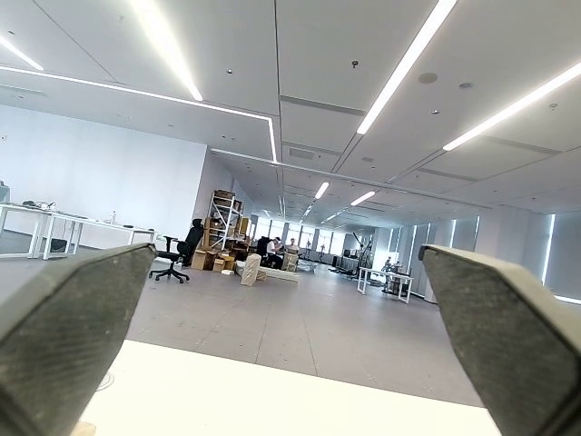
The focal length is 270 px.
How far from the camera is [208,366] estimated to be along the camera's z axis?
1.445 feet

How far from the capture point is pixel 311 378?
46.2 cm

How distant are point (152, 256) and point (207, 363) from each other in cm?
42.2

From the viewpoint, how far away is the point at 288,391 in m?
0.413

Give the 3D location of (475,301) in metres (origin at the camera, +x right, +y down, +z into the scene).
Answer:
(0.045, 0.016, 0.066)

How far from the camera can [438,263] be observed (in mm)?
83

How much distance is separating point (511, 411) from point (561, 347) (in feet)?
0.066

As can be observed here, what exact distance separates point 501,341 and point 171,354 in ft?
1.636

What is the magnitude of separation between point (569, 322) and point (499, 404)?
25mm

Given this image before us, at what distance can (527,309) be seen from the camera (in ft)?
0.172

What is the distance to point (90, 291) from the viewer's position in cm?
6.1

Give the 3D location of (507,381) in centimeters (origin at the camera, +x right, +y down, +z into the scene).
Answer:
(4.6, 3.1, 5.7)

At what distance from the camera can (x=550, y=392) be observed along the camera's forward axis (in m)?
0.048

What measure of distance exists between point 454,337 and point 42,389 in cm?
9.3

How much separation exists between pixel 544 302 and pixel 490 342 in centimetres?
1.5

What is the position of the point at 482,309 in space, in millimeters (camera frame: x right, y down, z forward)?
(45, 18, 64)

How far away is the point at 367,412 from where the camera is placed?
1.304ft

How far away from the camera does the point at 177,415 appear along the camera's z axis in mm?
318
